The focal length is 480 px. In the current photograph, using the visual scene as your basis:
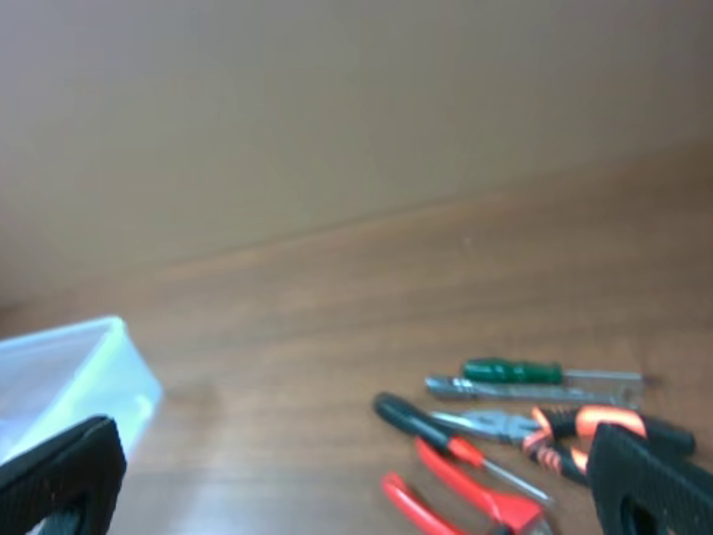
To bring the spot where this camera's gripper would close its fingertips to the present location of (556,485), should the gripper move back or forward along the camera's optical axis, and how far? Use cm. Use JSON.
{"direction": "forward", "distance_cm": 20.0}

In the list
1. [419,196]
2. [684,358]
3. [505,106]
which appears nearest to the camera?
[684,358]

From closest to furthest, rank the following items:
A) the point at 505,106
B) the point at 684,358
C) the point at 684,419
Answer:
the point at 684,419
the point at 684,358
the point at 505,106

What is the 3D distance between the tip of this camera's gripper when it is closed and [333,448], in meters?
0.304

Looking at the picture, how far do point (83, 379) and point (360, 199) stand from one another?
15.66 inches

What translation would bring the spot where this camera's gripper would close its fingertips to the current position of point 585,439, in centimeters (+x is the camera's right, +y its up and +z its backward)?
(14.9, -7.6, -21.6)

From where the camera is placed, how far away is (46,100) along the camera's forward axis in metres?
0.652

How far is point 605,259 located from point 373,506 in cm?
30.1

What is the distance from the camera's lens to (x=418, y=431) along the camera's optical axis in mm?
347

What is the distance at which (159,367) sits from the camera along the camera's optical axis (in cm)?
55.6

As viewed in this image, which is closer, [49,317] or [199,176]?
[199,176]

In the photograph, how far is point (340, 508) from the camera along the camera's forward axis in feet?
1.095

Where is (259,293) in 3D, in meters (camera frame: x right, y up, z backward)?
(-0.124, -0.033, -0.616)

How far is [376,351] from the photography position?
452 mm

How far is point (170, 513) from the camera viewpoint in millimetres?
381

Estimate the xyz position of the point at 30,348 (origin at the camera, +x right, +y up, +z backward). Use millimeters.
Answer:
(-352, -87, -515)

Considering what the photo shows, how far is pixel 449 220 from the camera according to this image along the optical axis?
599mm

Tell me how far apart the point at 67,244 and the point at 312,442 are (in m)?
0.637

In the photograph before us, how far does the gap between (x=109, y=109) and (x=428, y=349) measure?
1.757ft

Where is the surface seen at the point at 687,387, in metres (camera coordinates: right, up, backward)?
(0.219, -0.079, -0.317)

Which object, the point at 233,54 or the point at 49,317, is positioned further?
the point at 49,317

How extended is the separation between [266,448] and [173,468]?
0.091 m

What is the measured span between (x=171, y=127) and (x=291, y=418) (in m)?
0.437

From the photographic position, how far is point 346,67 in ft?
1.848

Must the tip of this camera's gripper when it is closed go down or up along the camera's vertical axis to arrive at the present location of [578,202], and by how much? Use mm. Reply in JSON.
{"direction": "up", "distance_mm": 106}

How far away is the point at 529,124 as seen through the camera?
56.9 centimetres

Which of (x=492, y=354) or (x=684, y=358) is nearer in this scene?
(x=684, y=358)
